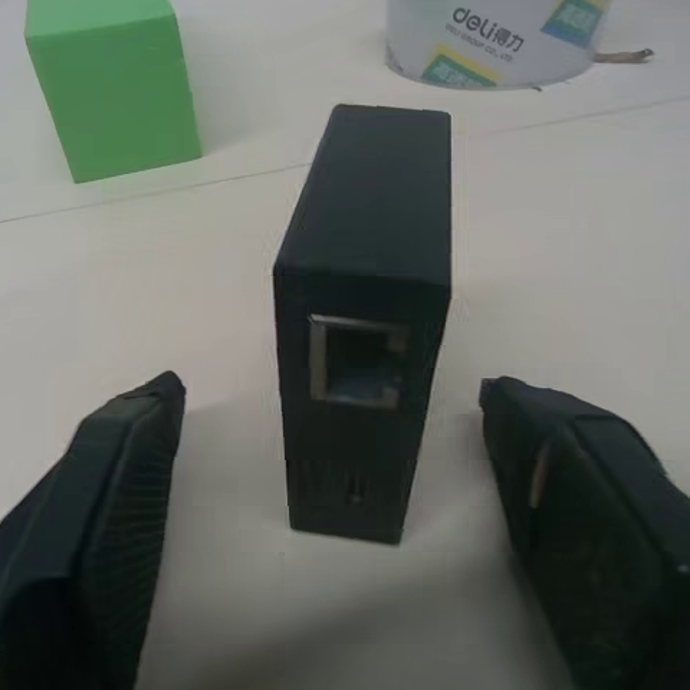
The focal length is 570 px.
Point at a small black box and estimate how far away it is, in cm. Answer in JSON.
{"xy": [364, 302], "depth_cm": 6.7}
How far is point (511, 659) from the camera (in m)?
0.082
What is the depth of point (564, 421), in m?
0.075
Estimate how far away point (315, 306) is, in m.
0.069
